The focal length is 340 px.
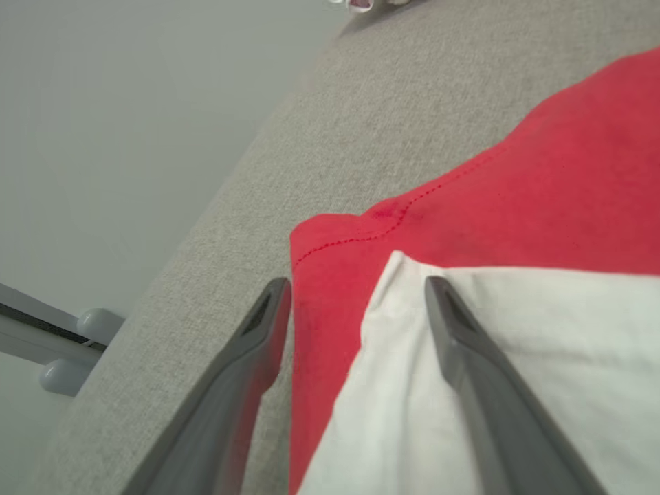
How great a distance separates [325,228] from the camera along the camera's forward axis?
0.150 m

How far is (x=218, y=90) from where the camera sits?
0.519m

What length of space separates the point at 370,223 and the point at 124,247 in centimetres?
47.2

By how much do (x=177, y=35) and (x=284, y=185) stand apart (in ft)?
1.498

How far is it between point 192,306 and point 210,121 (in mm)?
440

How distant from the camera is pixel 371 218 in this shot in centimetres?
14.7

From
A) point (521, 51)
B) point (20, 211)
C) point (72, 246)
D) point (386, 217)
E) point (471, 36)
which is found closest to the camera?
point (386, 217)

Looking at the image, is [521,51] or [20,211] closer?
[521,51]

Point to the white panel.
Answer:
(545, 357)

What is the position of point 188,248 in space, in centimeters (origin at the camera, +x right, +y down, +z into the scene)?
(-7.9, 0.1, 20.0)

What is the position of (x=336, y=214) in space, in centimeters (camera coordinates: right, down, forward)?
(0.3, -1.5, 15.7)

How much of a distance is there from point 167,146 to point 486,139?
1.625 ft

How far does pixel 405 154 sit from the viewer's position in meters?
0.163

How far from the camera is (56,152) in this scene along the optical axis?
0.427 meters

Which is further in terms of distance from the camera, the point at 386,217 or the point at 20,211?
the point at 20,211

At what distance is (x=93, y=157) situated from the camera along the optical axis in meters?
0.460

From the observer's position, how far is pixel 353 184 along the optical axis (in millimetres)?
166

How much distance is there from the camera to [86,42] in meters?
0.436
